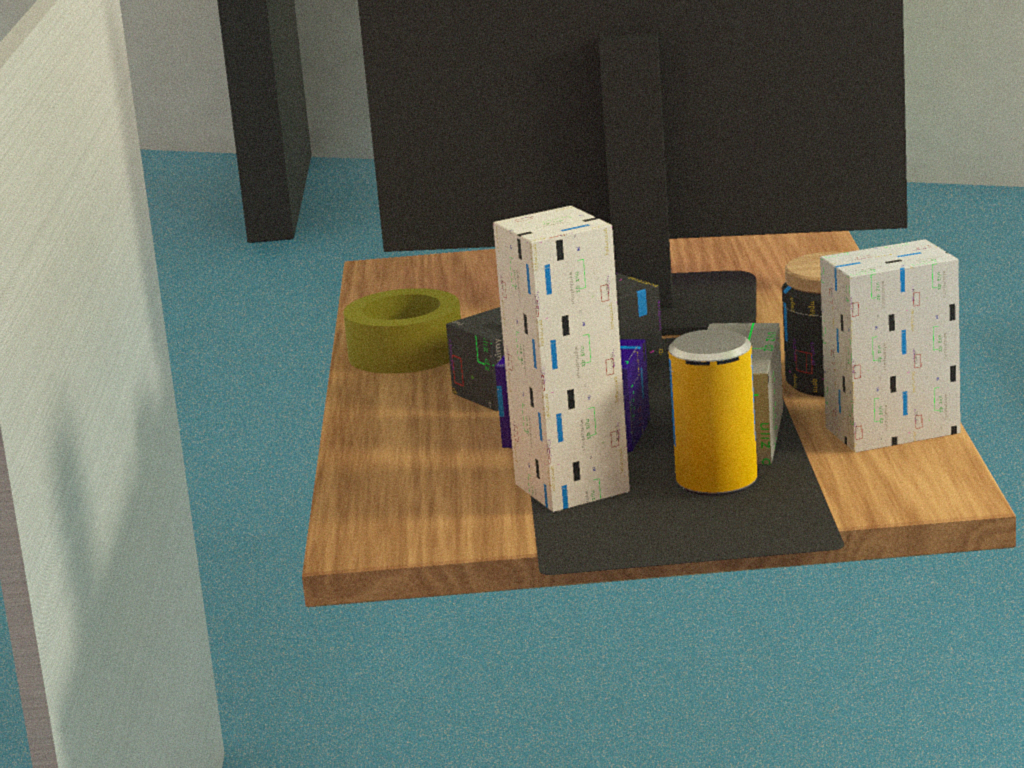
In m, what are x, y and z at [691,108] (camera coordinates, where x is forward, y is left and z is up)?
(2.219, -0.174, 0.267)

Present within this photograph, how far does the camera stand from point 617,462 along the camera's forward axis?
73.06 inches

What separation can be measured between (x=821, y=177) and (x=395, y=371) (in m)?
0.456

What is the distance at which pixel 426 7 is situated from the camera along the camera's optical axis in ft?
7.254

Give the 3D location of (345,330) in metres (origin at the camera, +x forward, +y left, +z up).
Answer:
(2.218, 0.161, 0.052)

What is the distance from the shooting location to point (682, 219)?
2260mm

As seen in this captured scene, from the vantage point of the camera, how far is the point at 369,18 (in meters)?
2.221

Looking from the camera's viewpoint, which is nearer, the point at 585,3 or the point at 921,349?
the point at 921,349

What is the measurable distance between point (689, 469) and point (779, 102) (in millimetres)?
510

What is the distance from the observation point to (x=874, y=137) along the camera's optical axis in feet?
7.253

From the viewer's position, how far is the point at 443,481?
1.923m

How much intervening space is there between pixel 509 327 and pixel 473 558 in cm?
19.4

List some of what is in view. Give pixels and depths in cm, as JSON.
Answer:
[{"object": "monitor", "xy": [638, 126], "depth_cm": 220.4}]

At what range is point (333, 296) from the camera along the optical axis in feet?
14.475

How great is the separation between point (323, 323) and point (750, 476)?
2.479m

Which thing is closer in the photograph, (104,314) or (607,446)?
(607,446)

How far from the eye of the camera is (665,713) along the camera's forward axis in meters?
2.767

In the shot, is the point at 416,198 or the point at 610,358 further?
the point at 416,198
